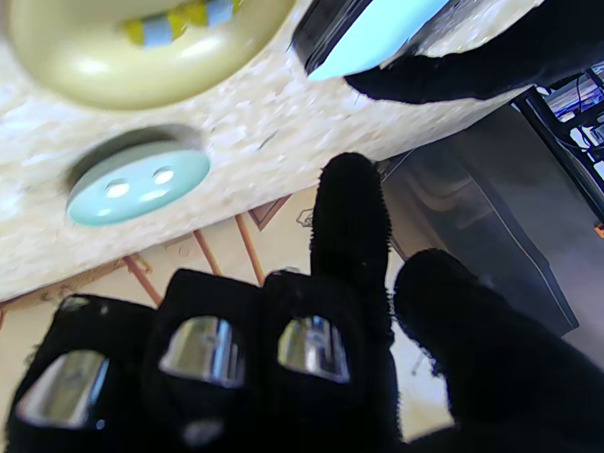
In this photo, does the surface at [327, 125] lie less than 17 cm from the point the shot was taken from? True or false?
false

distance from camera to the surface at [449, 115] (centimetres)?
approximately 63.1 cm

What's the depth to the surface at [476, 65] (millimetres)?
approximately 209 mm

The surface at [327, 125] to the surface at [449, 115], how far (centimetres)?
approximately 34.5 cm

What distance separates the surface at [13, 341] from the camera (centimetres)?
approximately 37.3 cm

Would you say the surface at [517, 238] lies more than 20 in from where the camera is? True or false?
true

